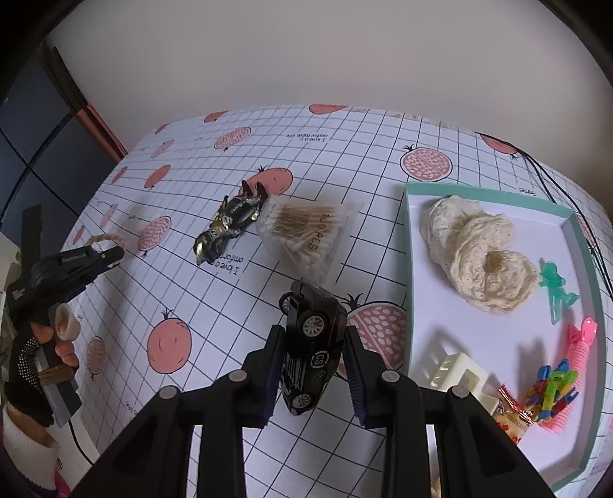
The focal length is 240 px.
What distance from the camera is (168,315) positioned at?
219mm

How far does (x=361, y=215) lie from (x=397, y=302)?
0.092 m

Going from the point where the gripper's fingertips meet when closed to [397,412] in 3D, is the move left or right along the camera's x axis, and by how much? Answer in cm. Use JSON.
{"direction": "right", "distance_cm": 2.6}

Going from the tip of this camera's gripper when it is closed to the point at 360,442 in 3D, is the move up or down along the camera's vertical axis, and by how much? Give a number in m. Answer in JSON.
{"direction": "down", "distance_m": 0.089}

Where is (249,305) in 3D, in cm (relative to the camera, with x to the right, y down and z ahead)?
(-5.5, 3.2, 20.3)

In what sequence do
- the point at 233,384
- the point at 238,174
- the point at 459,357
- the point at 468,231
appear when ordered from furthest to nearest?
1. the point at 238,174
2. the point at 468,231
3. the point at 459,357
4. the point at 233,384

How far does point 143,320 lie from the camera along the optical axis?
224mm

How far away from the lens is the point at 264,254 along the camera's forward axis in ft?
0.736

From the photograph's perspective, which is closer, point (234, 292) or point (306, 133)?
point (234, 292)

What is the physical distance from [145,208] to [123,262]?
10.9cm

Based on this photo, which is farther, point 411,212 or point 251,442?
point 411,212

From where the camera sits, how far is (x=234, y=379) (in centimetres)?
7.4

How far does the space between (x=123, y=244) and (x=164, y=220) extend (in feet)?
0.264

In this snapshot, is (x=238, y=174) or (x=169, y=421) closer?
(x=169, y=421)

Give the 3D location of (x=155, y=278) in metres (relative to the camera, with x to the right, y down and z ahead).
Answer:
(-0.192, 0.011, 0.247)

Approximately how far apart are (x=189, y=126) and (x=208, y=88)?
0.112 meters

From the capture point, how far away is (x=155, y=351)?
7.96 inches

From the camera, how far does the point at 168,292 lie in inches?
9.17

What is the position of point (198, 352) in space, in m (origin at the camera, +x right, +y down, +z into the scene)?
(-0.105, 0.077, 0.193)

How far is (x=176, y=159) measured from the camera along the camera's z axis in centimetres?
38.0

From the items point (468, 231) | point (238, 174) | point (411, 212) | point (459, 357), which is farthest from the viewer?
point (238, 174)

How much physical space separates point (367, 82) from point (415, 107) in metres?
0.091

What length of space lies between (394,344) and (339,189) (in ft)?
0.543

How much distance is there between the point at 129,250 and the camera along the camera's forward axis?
0.290m

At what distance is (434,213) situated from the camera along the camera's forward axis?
0.173 metres

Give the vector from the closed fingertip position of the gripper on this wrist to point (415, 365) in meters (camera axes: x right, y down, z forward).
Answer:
(0.076, 0.033, 0.021)

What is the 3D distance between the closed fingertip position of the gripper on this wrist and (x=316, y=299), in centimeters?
3.5
